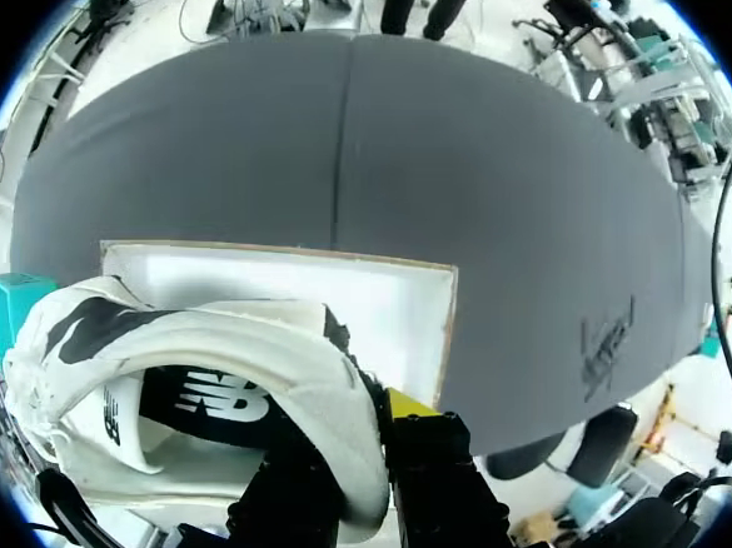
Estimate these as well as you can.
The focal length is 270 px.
Need the farther of point 160,283 and point 574,219 from the camera.
(A) point 160,283
(B) point 574,219
B
Need the farther of point 466,148 and point 549,467 from the camera.
(A) point 549,467
(B) point 466,148
A
How far is point 315,175 from me, looking through this camera?
(A) 583mm
(B) 297mm
B
From this vantage point, how far off is point 468,264?
(A) 145mm
(B) 319mm
(C) 1534mm
(D) 699mm
B
Give me the range from the camera to point 487,232.
(A) 647mm
(B) 319mm
(C) 2653mm
(D) 1310mm
B
Work out how far point 487,232 is from point 468,264.
(A) 25mm
(B) 6mm
(C) 53mm
(D) 12mm
C
How far apart are point 466,148 and point 315,175 in real space, point to point?
(A) 202mm
(B) 664mm
(C) 366mm
A
